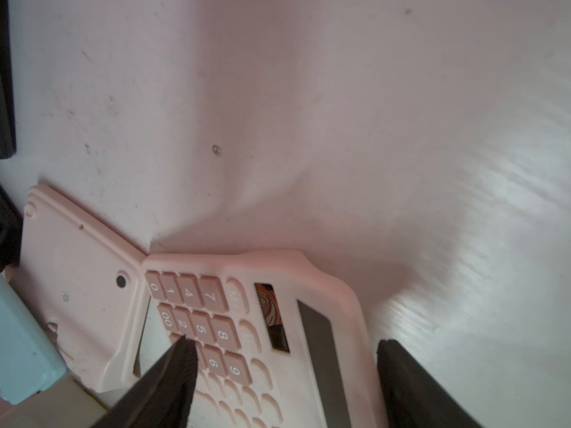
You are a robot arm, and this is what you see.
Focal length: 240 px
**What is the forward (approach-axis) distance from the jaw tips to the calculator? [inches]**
0.8 inches

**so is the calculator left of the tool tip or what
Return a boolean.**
True

